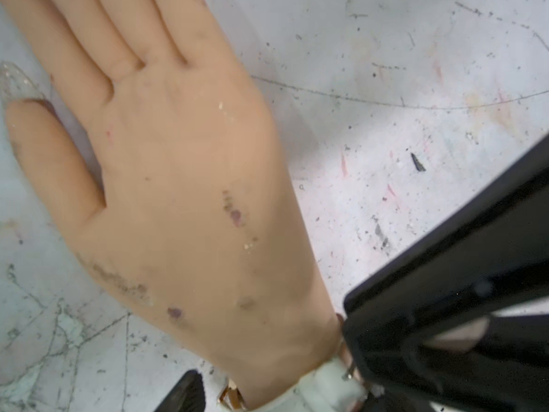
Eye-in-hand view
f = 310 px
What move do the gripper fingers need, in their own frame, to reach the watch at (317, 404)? right 0.7 centimeters / down 0.3 centimeters / back 0.3 centimeters
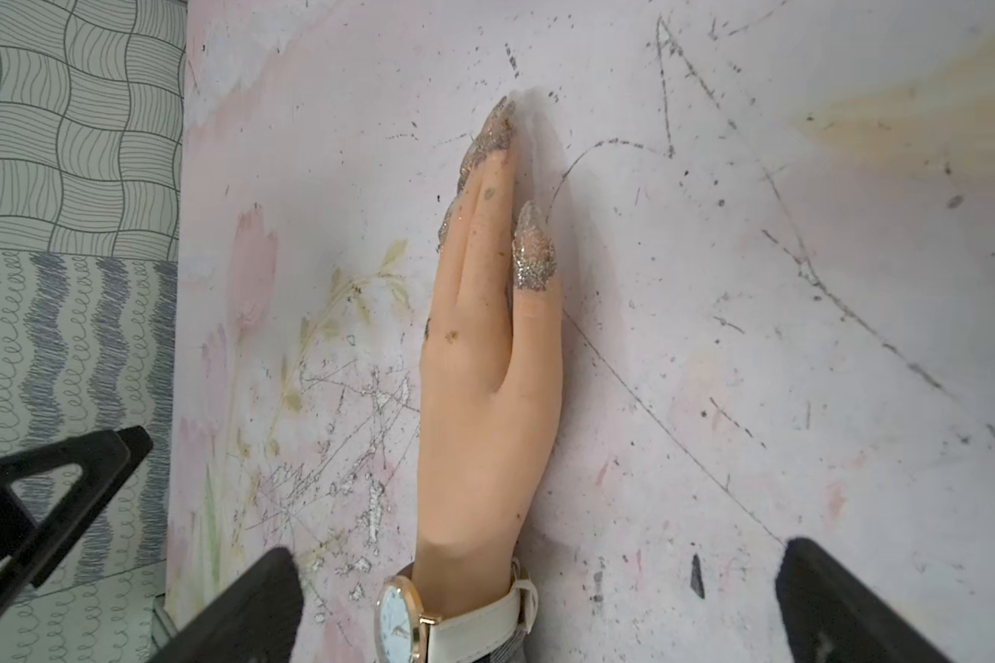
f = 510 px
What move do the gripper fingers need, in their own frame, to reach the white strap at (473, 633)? left 2.3 centimeters / down 9.7 centimeters / forward 4.7 centimeters
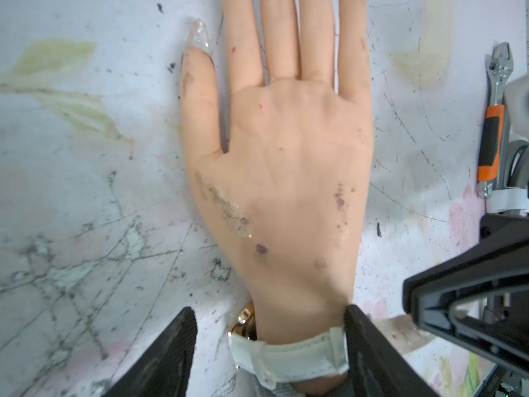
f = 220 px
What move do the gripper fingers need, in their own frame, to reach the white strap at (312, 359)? right 1.9 centimeters / down 1.8 centimeters / back 0.5 centimeters
